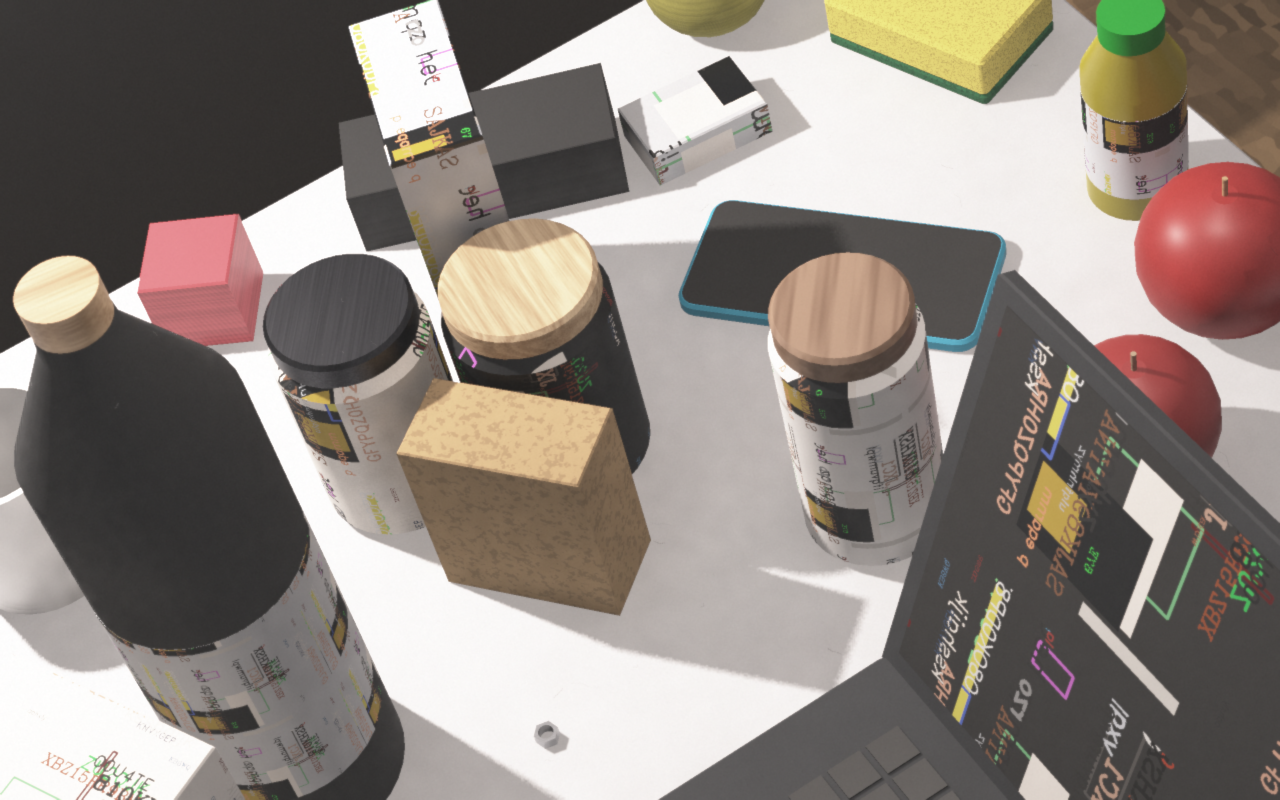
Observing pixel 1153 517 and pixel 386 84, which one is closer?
pixel 1153 517

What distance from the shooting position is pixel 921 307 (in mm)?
1214

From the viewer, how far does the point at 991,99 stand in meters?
1.299

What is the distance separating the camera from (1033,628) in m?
1.001

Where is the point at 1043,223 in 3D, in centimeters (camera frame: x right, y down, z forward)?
(19.1, -8.4, 124.4)

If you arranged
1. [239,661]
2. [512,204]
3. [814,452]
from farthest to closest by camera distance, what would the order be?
[512,204], [814,452], [239,661]

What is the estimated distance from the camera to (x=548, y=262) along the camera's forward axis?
3.669ft

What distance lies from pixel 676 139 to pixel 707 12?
77 mm

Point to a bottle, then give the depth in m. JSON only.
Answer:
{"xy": [1132, 107], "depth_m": 1.177}

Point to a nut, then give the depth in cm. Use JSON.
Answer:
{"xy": [544, 729], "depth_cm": 111.4}

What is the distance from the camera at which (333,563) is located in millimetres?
1192

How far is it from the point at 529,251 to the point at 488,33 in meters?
0.550

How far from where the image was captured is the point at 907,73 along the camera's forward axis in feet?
4.333

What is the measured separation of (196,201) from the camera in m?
1.607

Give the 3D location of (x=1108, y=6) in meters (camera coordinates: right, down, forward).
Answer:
(0.209, -0.175, 1.168)

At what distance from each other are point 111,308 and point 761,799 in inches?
13.49

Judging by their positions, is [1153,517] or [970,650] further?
[970,650]

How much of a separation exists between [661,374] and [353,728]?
252 mm

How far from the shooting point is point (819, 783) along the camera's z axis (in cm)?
106.1
